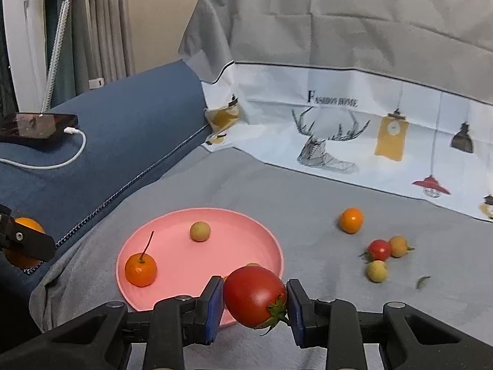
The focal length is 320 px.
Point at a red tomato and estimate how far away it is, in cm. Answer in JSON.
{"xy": [255, 302], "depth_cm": 12.9}
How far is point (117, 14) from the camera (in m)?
0.857
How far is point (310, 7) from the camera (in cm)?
58.7
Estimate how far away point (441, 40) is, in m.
0.518
